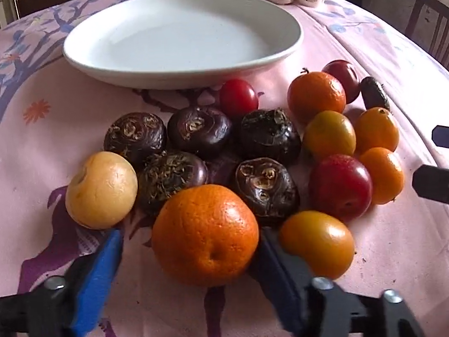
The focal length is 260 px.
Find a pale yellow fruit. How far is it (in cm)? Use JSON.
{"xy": [101, 194], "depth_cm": 12.1}
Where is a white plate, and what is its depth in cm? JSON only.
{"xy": [173, 39], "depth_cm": 26.9}
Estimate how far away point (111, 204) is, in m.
0.12
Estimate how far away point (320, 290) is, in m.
0.07
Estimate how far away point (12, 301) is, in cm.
6.5
